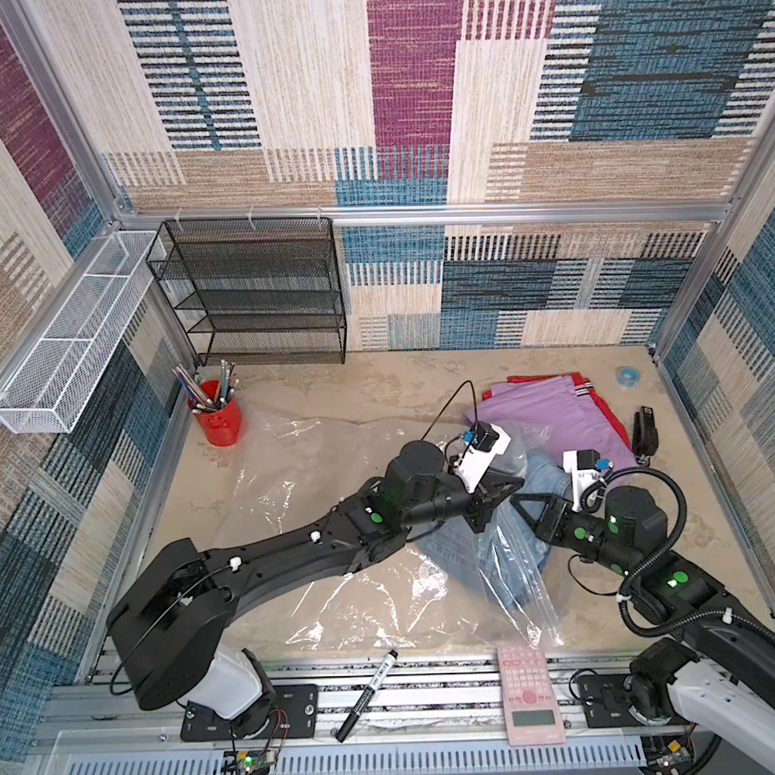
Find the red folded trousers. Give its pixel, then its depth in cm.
(580, 382), 110.5 cm
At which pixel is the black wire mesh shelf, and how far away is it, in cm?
(252, 290), 111.8 cm
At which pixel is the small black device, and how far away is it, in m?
(644, 444), 1.001 m
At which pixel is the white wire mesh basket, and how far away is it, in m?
(54, 383), 0.725 m
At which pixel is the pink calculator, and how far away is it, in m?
(533, 710), 0.741 m
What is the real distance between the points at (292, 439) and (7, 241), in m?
0.57
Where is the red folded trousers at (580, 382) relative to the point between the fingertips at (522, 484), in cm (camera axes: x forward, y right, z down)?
37.6, 21.8, -16.6
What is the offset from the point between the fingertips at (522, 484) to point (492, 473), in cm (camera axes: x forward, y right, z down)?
-3.1, -5.1, -2.1
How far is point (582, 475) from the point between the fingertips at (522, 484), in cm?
8.7
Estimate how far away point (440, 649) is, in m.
0.80
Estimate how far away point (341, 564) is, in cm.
55.6
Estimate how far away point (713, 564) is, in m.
0.92
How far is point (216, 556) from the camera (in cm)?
46.6
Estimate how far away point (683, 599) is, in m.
0.56
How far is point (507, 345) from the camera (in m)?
1.27
